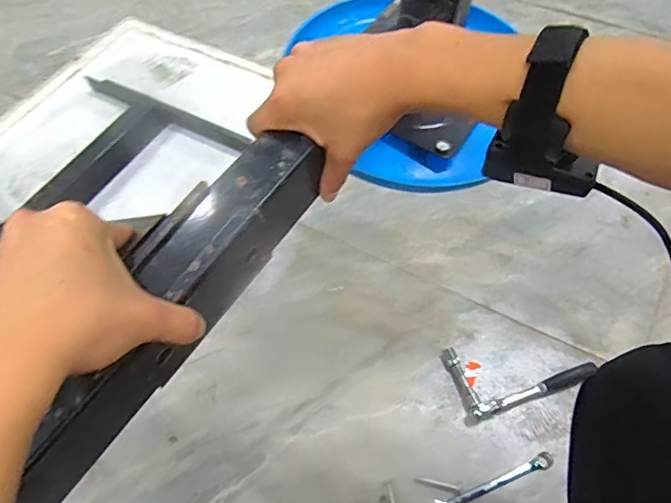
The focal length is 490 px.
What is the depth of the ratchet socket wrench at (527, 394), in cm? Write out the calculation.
Opposite edges: (440, 354), (597, 370)
True size across the line of sight: about 23.1 cm
Size in pixels = sqrt((597 - 440)^2 + (370 - 354)^2) = 158 px
Depth = focal length * true size / size in pixels = 490 * 23.1 / 158 = 71.6 cm
